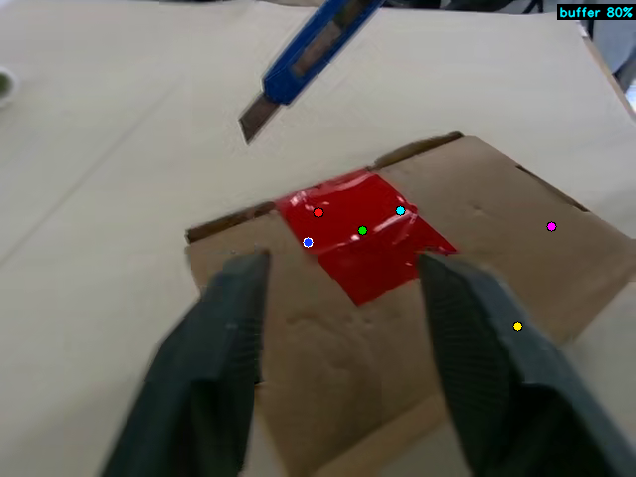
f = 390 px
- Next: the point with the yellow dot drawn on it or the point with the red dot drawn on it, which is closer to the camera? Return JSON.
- {"estimate": "point with the yellow dot drawn on it"}
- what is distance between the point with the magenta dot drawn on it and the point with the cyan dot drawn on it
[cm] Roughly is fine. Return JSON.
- {"estimate_cm": 5}
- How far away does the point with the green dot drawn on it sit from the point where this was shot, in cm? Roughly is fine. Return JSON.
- {"estimate_cm": 13}
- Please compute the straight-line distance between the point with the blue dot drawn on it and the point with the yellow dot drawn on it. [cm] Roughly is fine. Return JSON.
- {"estimate_cm": 8}
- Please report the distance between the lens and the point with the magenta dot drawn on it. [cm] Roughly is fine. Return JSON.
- {"estimate_cm": 14}
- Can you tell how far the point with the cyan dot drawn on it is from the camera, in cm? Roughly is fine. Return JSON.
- {"estimate_cm": 14}
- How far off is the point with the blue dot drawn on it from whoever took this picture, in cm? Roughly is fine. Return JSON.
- {"estimate_cm": 13}
